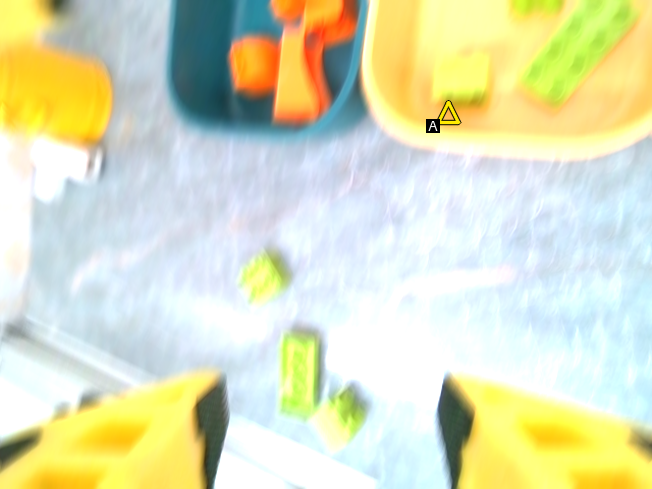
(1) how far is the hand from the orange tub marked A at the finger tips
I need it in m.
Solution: Approximately 0.235 m
